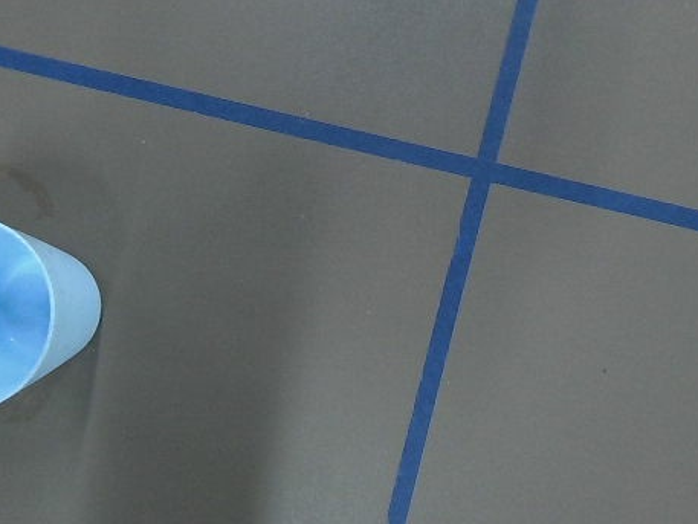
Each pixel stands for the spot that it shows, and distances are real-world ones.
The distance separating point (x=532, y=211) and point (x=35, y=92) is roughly 25.7 cm.
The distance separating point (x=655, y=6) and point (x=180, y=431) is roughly 31.8 cm.
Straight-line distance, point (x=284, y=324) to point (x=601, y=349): 15.8 cm.
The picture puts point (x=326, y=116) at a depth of 35.6 cm.
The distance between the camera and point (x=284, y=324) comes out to 35.3 cm.
